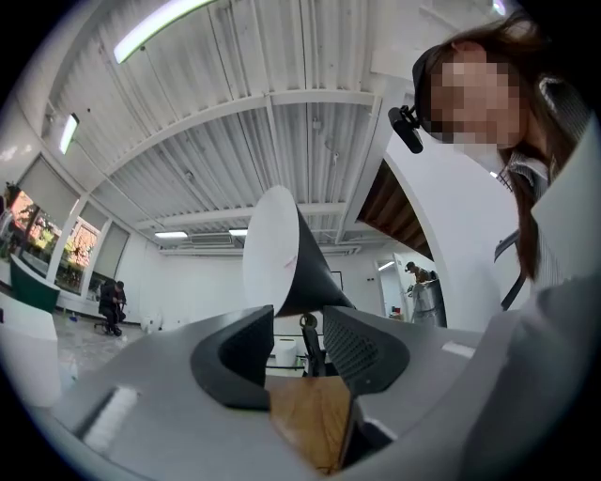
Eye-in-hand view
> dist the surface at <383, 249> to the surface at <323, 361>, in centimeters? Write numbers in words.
three hundred sixty-five centimetres
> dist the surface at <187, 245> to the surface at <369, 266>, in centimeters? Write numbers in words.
five hundred forty centimetres
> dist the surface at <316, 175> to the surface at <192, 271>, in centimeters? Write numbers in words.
four hundred twenty-six centimetres
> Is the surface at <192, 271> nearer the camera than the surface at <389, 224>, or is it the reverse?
the surface at <389, 224>
